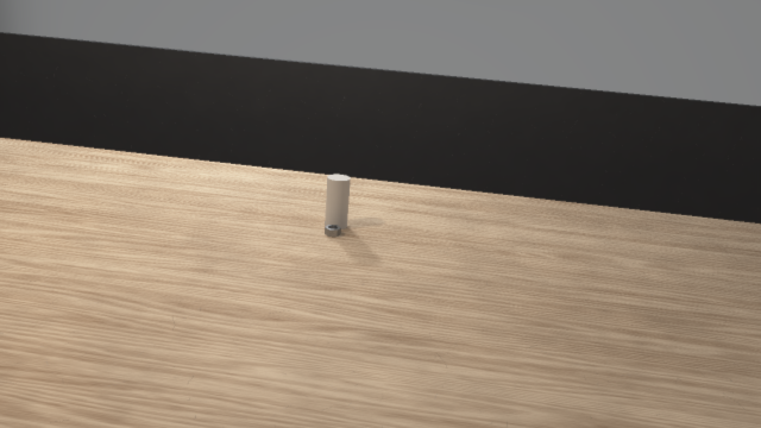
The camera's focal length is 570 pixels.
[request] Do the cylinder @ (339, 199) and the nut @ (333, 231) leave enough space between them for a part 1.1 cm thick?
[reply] no
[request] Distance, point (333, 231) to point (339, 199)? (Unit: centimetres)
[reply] 3.8
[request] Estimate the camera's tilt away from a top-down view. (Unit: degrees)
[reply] 71
